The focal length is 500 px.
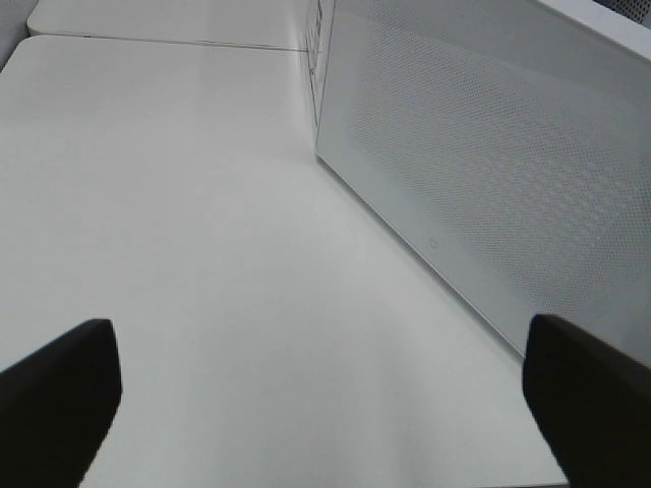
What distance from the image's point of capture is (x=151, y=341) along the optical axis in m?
0.385

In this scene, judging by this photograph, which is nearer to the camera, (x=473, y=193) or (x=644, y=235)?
(x=644, y=235)

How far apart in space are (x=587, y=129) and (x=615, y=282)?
9.5cm

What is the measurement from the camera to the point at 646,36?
0.851 ft

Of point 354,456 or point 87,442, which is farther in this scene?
point 354,456

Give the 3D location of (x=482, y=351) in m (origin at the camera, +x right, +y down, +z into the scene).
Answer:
(0.128, 0.104, 0.407)

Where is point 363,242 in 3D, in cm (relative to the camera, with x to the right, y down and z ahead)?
(3.8, 1.9, 47.2)

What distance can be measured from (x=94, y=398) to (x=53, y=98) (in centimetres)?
55.8

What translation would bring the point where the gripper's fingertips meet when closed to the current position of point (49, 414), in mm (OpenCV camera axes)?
(-50, 3, -29)

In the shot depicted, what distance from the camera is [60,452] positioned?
96mm

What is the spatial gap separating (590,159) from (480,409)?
0.198 meters

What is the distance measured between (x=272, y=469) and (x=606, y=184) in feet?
0.890

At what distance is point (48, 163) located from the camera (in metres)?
0.502

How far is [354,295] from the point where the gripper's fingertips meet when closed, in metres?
0.313

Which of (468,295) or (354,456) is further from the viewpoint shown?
(468,295)

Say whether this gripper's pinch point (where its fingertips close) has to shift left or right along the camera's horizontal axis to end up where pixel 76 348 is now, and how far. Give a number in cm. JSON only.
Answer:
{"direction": "left", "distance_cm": 4.9}

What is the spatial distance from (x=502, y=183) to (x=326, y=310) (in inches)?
6.81

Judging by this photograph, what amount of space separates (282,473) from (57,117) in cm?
43.9

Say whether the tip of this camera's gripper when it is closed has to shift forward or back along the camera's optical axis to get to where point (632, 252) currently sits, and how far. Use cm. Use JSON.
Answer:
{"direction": "forward", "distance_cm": 17.0}

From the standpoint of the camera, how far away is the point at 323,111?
0.493 metres

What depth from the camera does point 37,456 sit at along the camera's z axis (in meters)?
0.088

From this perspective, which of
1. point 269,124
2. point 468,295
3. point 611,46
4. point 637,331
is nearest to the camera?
point 611,46

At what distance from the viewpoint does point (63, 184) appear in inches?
19.09

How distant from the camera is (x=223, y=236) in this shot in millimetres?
461

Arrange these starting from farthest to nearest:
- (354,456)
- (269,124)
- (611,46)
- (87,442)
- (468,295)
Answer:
(269,124) → (468,295) → (354,456) → (611,46) → (87,442)

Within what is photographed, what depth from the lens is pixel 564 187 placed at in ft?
1.020

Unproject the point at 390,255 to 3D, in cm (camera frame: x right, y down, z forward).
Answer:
(6.2, 3.1, 46.4)
